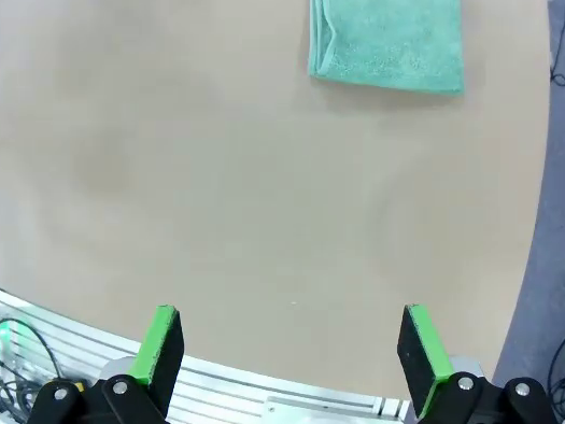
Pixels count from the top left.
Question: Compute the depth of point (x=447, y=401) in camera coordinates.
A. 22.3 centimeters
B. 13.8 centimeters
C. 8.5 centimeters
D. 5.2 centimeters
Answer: C.

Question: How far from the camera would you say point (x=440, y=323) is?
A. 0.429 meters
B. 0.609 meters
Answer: A.

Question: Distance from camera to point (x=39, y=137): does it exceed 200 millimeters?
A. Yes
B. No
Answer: A.

